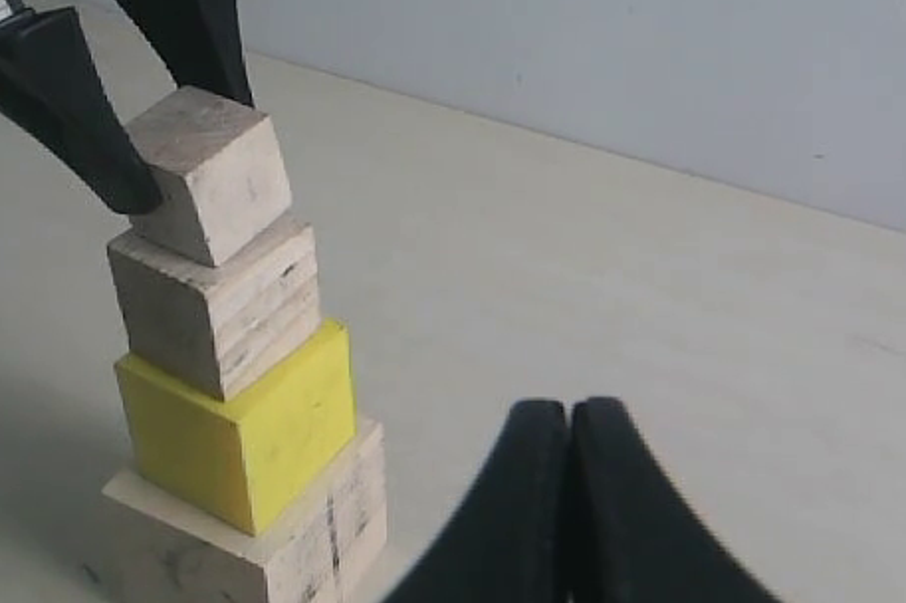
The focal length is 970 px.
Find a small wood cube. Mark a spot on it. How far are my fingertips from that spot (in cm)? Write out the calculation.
Where the fingertips would meet: at (569, 471), depth ≈ 12.0 cm
Small wood cube: at (209, 149), depth ≈ 31.4 cm
Forward = object depth - fingertip depth = 31.4 - 12.0 = 19.4 cm
Right of the fingertips ≈ -11.3 cm
Down from the fingertips ≈ -4.9 cm
Straight-line distance = sqrt(forward^2 + right^2 + down^2) = sqrt(19.4^2 + (-11.3)^2 + (-4.9)^2) = 23.0 cm
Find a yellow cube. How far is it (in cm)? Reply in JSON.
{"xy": [238, 457], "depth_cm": 34.5}
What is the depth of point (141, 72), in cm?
85.0
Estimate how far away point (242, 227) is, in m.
0.332
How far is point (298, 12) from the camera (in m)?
0.856
